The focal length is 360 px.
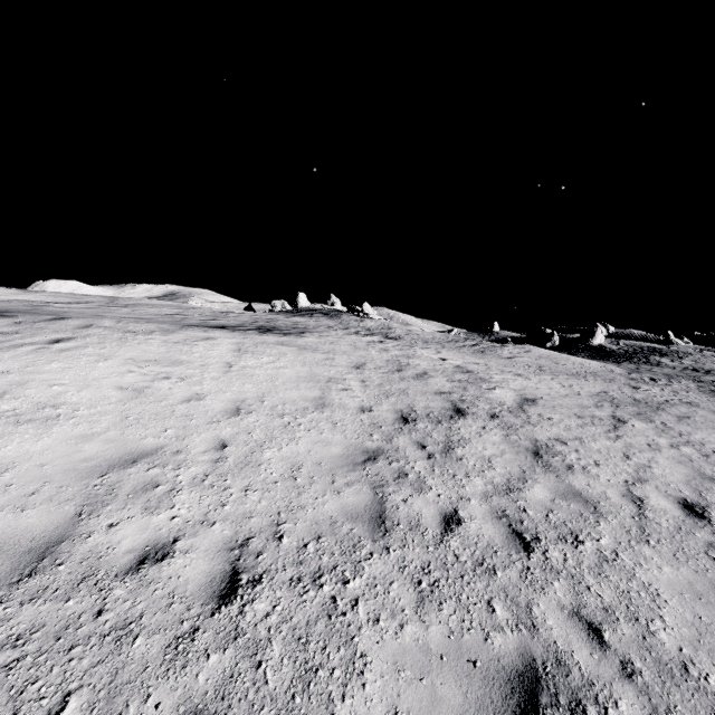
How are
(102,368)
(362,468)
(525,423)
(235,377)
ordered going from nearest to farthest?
(362,468), (102,368), (235,377), (525,423)

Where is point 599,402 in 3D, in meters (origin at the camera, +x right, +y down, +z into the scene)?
(9.69, 1.81, 14.32)

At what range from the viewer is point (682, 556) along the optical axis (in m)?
5.45

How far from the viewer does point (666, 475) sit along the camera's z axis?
26.7 feet

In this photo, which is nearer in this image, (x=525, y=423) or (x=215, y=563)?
(x=215, y=563)

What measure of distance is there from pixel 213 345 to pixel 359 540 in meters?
8.43

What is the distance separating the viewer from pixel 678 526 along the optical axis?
20.4 feet

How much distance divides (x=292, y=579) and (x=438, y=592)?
1.75m

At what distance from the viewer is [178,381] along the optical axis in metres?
8.69

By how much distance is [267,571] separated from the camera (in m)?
4.23

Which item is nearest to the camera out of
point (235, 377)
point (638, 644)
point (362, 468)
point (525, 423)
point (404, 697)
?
point (404, 697)

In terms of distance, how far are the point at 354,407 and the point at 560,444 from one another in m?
5.32

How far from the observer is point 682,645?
4.01 meters

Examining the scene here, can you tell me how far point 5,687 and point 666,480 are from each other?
1084 cm

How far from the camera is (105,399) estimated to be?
7.24 m

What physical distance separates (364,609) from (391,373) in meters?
9.83

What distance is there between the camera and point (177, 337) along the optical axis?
11.1 metres

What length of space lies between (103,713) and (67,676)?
1.63 feet

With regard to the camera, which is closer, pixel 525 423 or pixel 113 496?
pixel 113 496

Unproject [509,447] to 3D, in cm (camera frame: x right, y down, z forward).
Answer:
(363, 214, 852)

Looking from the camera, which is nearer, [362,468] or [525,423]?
[362,468]

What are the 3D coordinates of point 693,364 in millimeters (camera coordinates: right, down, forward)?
(38414, 831, 40906)

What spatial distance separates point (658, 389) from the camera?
63.3 ft
